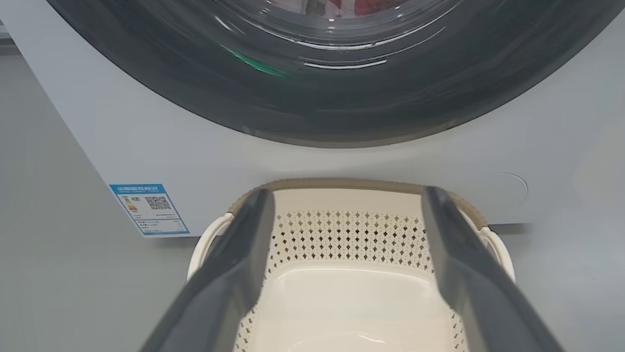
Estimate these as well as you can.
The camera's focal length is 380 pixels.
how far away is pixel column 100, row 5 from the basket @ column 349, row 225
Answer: 31.5 centimetres
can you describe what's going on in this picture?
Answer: a gripper is reaching toward a cream plastic basket with small holes in its sides, sitting on a grey floor. right behind it is a white front-loading washing machine with a dark round door, and something red and white is visible through the glass. there's also a blue and white sticker with a qr code low on the machine's front.
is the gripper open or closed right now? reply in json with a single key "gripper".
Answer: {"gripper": "open"}
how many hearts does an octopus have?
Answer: an octopus has three hearts.
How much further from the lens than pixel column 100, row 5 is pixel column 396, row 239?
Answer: 18.2 centimetres
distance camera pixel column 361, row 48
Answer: 32.3 centimetres
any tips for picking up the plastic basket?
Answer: grip the rim firmly, keep it level
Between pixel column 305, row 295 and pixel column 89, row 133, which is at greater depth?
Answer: Pixel column 305, row 295
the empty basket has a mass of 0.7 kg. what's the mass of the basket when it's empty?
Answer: 0.7 kg
